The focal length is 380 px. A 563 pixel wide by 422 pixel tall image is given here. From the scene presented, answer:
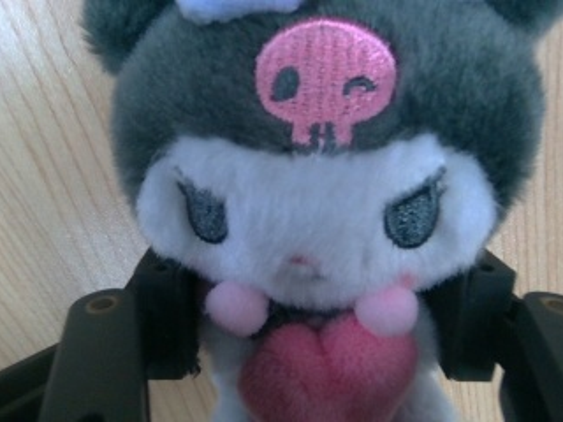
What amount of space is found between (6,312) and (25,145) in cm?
5.2

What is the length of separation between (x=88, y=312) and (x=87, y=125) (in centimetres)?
5.2

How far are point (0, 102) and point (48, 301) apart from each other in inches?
2.23

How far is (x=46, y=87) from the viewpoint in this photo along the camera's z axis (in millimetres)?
92

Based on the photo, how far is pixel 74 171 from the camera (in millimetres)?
99

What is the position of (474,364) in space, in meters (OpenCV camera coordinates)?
(0.038, 0.030, 0.076)

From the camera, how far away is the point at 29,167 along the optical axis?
98 mm

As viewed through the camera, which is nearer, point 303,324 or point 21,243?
point 303,324

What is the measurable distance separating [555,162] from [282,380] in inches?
3.72

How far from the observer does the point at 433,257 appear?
0.218 ft

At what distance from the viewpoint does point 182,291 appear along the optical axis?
71mm

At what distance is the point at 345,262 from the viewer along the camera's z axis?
0.213 ft

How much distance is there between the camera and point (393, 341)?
6.8cm

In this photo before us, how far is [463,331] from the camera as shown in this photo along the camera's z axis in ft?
0.241

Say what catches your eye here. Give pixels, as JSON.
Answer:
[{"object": "soft toy", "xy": [312, 176]}]

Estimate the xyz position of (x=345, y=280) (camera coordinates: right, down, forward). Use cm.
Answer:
(1.1, 1.2, 6.7)

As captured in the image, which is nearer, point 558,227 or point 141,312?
point 141,312
